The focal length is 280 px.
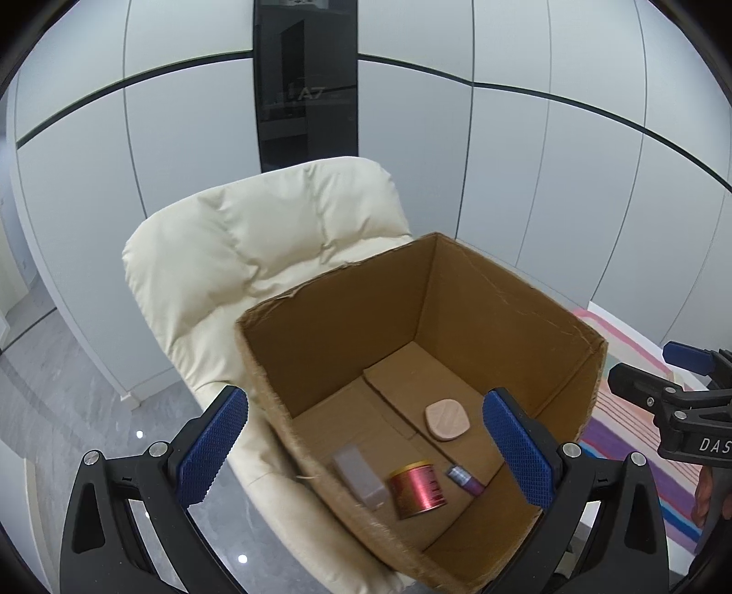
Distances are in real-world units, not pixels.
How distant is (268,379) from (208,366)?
97 millimetres

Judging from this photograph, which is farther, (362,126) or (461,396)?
(362,126)

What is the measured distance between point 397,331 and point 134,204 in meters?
0.751

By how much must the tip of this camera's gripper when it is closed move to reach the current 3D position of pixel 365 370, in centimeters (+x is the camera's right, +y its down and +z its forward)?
(0.2, 6.3, 30.7)

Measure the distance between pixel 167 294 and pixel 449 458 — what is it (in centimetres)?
43.2

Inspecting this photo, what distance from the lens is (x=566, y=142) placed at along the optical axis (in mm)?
830

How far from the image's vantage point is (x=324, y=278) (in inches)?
11.00

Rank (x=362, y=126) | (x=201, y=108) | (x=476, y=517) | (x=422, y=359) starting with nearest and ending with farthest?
(x=476, y=517) < (x=422, y=359) < (x=201, y=108) < (x=362, y=126)

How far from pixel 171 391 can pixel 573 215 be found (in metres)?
1.862

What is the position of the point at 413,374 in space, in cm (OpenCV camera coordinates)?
(8.1, 10.7, 44.5)

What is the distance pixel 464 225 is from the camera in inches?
60.32

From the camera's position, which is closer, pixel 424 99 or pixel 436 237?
pixel 436 237

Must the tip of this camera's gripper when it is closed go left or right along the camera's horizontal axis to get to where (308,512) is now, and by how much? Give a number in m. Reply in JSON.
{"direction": "left", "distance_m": 0.050}

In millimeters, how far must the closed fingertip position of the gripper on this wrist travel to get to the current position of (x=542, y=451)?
87

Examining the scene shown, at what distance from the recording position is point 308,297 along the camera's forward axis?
0.278m

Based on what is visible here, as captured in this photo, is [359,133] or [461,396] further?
[359,133]

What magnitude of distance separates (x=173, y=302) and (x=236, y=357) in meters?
0.113

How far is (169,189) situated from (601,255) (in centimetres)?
166.0

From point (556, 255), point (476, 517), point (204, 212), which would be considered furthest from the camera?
point (556, 255)

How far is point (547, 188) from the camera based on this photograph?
102.3cm

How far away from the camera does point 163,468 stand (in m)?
0.052

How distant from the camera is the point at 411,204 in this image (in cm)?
123.5

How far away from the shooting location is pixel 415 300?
42.7 centimetres

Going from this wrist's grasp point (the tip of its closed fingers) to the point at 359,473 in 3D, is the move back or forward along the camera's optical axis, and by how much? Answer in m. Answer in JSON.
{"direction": "forward", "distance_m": 0.123}

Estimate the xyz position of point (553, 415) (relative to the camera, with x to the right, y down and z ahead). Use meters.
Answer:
(0.223, 0.125, 0.257)

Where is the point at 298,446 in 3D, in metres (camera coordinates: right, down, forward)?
(-0.040, 0.083, 0.153)

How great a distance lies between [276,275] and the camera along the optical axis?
449 millimetres
